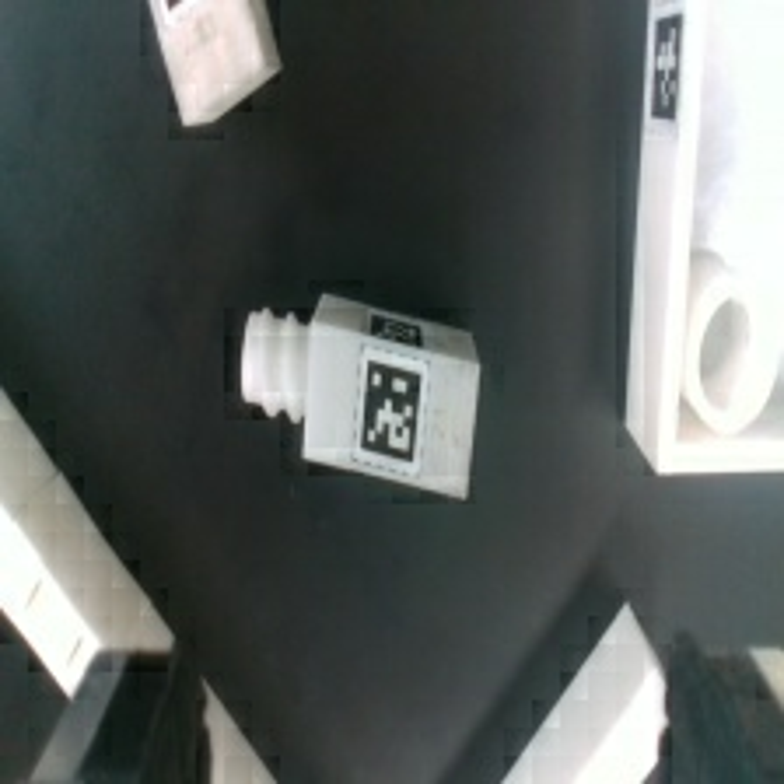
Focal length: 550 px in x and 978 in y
> Give the depth of the black-and-white square tag @ column 393, row 386 relative to the camera.
7.9 in.
> Planning a pinch grasp on the black-and-white square tag @ column 393, row 386: how wide is it?
Around 0.9 in, I'd say.
